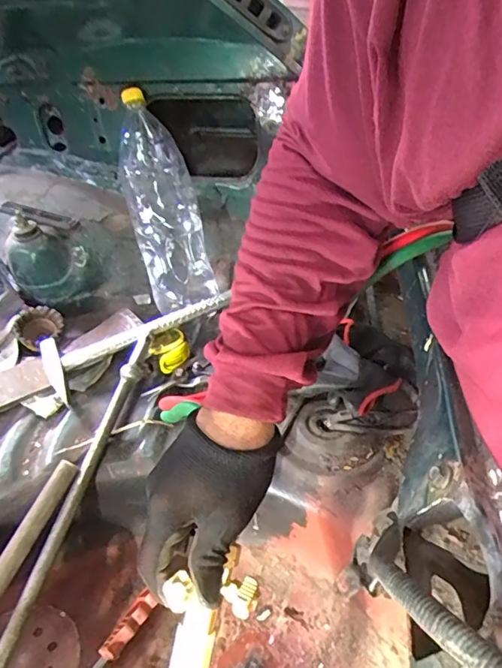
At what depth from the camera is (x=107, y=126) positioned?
0.777 m

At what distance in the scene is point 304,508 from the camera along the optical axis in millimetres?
555

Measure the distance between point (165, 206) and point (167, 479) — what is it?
0.503m

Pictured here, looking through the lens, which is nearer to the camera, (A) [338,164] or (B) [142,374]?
(A) [338,164]

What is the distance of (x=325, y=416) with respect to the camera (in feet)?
2.074

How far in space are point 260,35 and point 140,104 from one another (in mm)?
193

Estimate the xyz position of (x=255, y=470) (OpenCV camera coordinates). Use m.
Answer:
(0.003, 0.098, 0.359)

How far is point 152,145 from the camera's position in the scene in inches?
28.66

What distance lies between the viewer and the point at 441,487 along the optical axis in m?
0.288

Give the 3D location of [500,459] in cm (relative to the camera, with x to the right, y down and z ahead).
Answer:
(13.9, 7.0, 28.1)

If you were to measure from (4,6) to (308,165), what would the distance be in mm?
638

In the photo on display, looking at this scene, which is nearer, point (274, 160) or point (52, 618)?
point (274, 160)

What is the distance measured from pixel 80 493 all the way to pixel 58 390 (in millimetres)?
150

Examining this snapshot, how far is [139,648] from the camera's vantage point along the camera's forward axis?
1.811ft

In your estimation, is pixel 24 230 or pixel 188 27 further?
pixel 188 27

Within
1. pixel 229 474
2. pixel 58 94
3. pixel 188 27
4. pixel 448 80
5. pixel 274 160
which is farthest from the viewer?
pixel 188 27

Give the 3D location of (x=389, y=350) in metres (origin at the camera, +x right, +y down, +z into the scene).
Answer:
(0.183, 0.021, 0.665)

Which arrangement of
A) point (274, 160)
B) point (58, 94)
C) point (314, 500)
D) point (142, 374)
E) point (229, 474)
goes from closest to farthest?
point (229, 474) → point (274, 160) → point (314, 500) → point (142, 374) → point (58, 94)

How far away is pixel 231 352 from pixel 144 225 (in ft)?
1.362

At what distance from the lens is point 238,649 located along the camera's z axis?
563mm

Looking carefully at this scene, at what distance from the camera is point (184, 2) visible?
1384mm

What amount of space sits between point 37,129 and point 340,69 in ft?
2.080

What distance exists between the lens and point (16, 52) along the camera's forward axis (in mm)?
714
